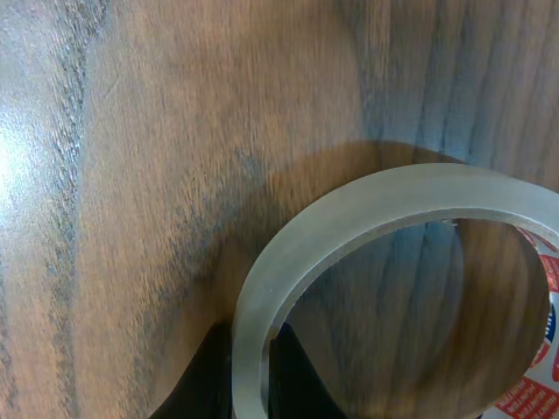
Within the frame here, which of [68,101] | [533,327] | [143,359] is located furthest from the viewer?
[533,327]

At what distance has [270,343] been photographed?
83 mm

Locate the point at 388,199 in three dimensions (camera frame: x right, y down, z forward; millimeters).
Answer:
(23, -2, 82)

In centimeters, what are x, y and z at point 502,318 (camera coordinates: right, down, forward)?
(6.4, 3.2, 11.5)

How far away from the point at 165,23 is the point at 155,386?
3.45 inches

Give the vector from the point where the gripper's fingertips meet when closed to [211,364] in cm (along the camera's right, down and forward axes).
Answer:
(-0.4, -0.5, -2.5)

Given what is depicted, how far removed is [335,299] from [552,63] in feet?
0.255

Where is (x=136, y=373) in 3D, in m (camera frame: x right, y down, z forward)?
(-0.037, 0.042, 0.094)

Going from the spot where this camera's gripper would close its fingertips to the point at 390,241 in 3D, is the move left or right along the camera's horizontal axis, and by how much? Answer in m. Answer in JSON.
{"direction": "right", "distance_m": 0.038}

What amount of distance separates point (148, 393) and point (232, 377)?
3.0 centimetres

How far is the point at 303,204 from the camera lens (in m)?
0.091

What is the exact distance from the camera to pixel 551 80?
0.097 meters

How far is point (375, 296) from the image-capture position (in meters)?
0.105

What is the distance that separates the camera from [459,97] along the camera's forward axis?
92mm

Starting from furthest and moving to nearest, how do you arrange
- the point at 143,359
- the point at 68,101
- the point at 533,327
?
1. the point at 533,327
2. the point at 143,359
3. the point at 68,101

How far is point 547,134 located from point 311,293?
7.3 centimetres

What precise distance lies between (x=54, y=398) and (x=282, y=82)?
0.096m

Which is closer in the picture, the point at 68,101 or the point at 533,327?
the point at 68,101

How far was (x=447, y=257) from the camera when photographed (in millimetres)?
105

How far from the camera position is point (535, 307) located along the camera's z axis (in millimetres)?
115

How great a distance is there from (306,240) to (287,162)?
0.019 m

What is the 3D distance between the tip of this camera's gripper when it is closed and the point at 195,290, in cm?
1.8

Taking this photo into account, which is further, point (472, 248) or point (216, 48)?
point (472, 248)

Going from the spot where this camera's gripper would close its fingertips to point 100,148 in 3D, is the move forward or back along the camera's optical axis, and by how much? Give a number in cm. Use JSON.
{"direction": "back", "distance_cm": 2.0}

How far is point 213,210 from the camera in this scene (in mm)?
86

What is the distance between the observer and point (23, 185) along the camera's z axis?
73 millimetres

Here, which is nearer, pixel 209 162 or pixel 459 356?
pixel 209 162
